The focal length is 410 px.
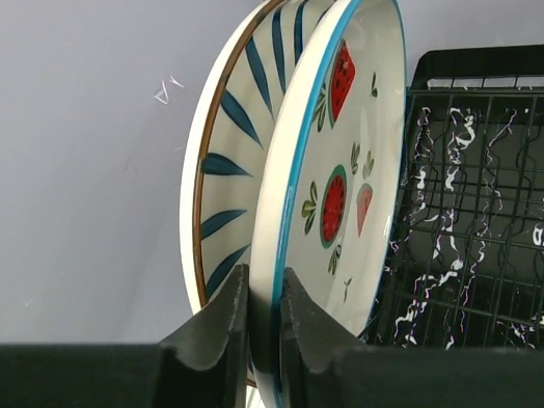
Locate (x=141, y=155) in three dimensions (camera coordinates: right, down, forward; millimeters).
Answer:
(-109, -40, 340)

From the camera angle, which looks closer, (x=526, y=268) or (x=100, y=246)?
(x=100, y=246)

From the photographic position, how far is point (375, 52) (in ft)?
0.69

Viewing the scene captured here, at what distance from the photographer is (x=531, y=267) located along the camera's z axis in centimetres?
42.2

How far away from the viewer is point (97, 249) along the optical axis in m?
0.32

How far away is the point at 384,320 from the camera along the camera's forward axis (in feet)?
1.51

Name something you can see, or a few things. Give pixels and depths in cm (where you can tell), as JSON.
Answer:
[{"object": "blue-rimmed plate", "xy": [341, 167], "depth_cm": 20.9}, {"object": "black wire dish rack", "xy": [500, 199]}]

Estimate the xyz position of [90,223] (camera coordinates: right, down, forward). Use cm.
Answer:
(-13.8, 1.5, 30.7)

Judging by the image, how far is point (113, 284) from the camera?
332mm

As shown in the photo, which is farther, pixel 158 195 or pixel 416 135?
pixel 416 135

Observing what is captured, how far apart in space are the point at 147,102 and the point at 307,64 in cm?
24.3

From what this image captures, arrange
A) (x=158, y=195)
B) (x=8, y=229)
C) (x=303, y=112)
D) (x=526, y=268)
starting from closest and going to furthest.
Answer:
(x=303, y=112), (x=8, y=229), (x=158, y=195), (x=526, y=268)

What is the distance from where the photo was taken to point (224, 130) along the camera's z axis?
0.471ft

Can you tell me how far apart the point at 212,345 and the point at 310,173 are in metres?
0.11

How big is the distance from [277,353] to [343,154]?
4.70 inches

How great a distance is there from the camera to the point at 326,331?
84 mm

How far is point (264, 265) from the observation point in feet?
0.38

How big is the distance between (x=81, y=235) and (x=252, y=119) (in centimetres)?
20.6
